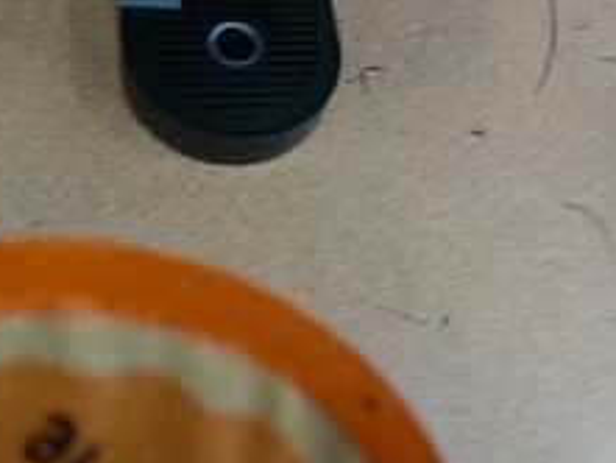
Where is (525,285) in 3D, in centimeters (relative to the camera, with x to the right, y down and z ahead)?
(11.6, 2.9, 46.1)

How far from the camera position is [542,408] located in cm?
43.5

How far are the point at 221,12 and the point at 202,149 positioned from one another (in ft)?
0.25

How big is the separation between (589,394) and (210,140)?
0.23 m

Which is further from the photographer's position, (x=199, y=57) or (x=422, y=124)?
(x=422, y=124)

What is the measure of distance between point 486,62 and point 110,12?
0.734 ft

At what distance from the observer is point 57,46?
1.476 ft

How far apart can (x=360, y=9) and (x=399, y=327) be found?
19.7cm

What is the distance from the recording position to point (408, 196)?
0.47 meters

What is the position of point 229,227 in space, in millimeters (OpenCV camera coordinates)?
(-40, -2, 433)

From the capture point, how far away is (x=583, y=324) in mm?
460

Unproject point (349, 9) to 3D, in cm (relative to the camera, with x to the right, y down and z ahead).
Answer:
(2.5, -13.3, 50.8)

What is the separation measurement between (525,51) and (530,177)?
88 mm

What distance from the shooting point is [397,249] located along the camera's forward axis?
451 mm

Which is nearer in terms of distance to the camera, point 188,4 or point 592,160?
point 188,4

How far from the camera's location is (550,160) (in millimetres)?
498

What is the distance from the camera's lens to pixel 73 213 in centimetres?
41.5

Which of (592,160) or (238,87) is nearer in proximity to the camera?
(238,87)

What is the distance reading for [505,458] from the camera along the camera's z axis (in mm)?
420

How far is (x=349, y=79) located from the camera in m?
0.49

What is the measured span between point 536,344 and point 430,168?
109 millimetres
